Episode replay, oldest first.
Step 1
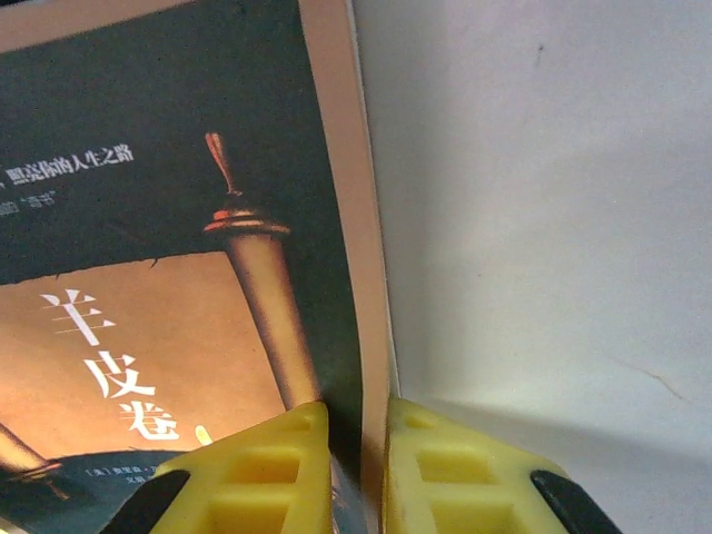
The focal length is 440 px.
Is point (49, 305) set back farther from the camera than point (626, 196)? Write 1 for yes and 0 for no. 1
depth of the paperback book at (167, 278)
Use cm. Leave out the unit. 8.5
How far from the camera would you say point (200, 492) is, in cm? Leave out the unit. 5.9
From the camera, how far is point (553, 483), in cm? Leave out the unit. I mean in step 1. 6.1
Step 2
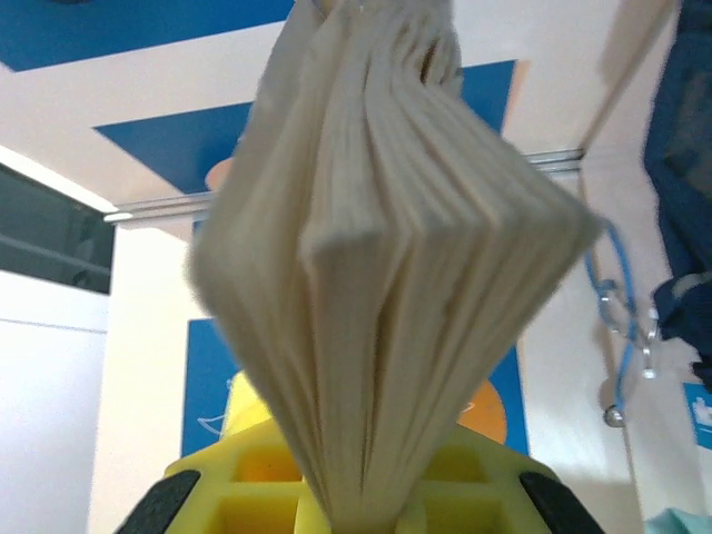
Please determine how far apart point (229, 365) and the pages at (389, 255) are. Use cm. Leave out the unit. 82.7
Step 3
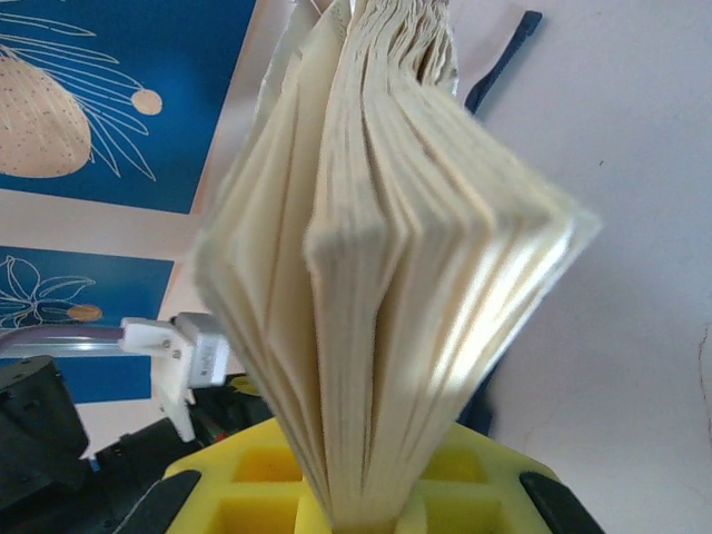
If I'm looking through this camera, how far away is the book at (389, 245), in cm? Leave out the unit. 4.9
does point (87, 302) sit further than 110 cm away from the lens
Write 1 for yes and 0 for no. 0
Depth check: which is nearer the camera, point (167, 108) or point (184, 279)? point (167, 108)
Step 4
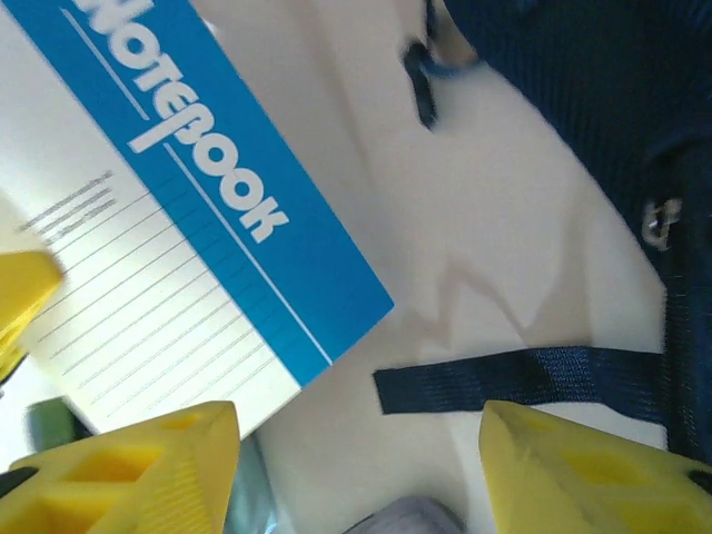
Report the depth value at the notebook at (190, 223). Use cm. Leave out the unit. 17.9
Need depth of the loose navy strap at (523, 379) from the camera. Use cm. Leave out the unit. 19.3
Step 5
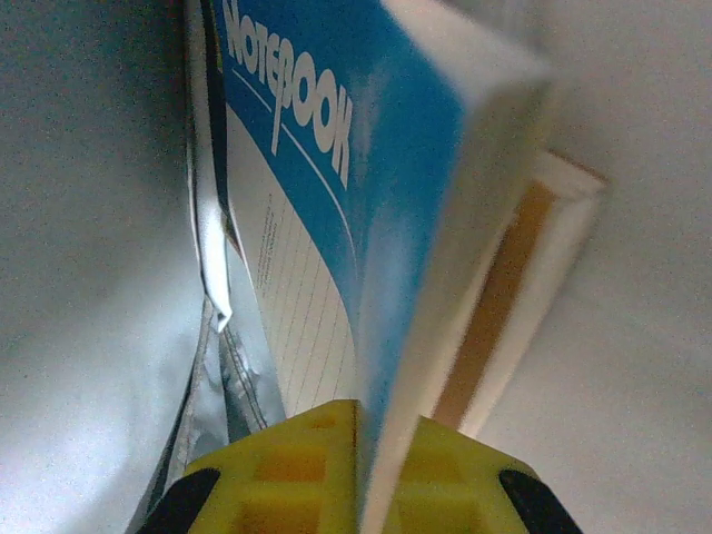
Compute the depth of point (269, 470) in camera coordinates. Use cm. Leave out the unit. 7.1
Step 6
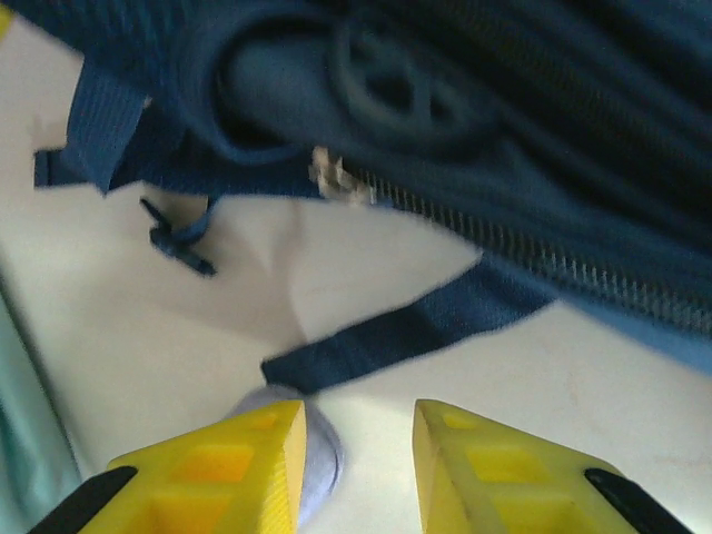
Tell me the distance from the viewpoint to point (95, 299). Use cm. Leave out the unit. 26.9
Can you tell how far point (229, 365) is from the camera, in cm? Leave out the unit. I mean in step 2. 81.9
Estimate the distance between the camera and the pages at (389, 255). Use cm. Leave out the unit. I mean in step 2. 4.9
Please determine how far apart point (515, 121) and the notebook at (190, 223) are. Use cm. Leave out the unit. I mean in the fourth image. 14.5
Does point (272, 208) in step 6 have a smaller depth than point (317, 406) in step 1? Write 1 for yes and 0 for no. 0
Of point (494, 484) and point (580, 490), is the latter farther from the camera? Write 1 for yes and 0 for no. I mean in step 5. 1
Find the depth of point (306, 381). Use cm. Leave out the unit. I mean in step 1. 8.8
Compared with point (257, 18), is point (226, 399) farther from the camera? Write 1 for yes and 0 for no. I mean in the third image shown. 0
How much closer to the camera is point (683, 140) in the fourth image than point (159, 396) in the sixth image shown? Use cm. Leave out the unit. 13.8
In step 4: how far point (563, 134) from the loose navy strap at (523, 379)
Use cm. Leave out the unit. 10.5
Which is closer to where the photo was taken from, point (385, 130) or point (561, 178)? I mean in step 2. point (385, 130)
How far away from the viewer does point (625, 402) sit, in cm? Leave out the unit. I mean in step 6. 18.4
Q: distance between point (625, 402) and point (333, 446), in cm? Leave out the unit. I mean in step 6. 13.3
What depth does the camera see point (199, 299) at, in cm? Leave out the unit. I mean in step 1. 8.6
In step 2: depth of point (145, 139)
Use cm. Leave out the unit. 68.6
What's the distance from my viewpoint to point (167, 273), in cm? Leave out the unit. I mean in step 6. 25.3
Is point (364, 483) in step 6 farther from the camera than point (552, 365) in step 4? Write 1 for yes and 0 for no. 1
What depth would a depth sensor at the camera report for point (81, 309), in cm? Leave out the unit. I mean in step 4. 17.3
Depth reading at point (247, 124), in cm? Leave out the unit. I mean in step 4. 18.4
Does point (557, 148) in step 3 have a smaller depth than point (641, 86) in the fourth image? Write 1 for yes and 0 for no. 0
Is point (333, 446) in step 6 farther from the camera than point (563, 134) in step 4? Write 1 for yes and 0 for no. 1
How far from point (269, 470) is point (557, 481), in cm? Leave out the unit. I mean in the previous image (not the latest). 10.5
